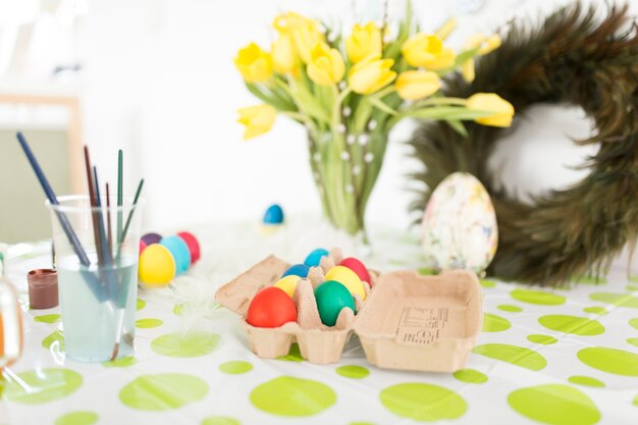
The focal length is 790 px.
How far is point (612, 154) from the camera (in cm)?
98.4
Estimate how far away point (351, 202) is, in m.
1.114
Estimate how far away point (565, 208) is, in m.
1.013
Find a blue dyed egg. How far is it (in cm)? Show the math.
Position in the image: (178, 252)
Edge pixels: (169, 236), (187, 269)
Apparent span = √((187 − 169)² + (269 − 236)²) = 38 px
Actual span ≈ 4.7 cm
Distance from the camera = focal length × actual span / apparent span = 790 × 4.7 / 38 = 97.7 cm
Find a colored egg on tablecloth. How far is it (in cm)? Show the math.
Position in the image: (460, 225)
Edge pixels: (460, 172), (460, 268)
Apparent span = 268 − 172 = 96 px
Actual span ≈ 12.2 cm
Distance from the camera = focal length × actual span / apparent span = 790 × 12.2 / 96 = 100.4 cm
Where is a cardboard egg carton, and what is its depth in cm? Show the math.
Position in the image: (378, 321)
Edge pixels: (217, 301), (480, 325)
Apparent span = √((480 − 217)² + (325 − 301)²) = 264 px
Actual span ≈ 26.2 cm
Distance from the camera = focal length × actual span / apparent span = 790 × 26.2 / 264 = 78.4 cm
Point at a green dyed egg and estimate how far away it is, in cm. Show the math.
Position in the image: (332, 301)
Edge pixels: (327, 325), (336, 281)
Apparent span = √((336 − 327)² + (325 − 281)²) = 45 px
Actual span ≈ 4.4 cm
Distance from the camera = focal length × actual span / apparent span = 790 × 4.4 / 45 = 77.2 cm
